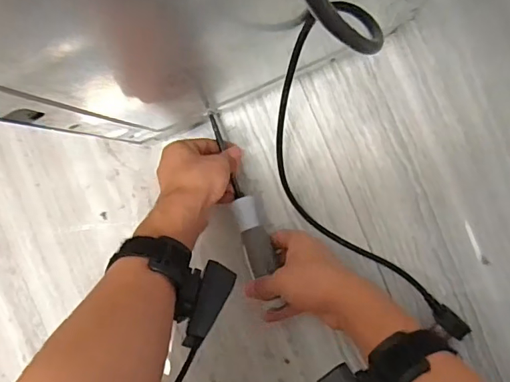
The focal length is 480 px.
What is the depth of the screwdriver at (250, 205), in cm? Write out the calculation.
Edge pixels: (212, 113), (267, 275)
Actual span parallel to the image plane ≈ 17.8 cm
Span in the image = √((267 - 212)² + (275 - 113)²) = 171 px
Distance = focal length × actual span / span in the image = 480 × 17.8 / 171 = 50.0 cm
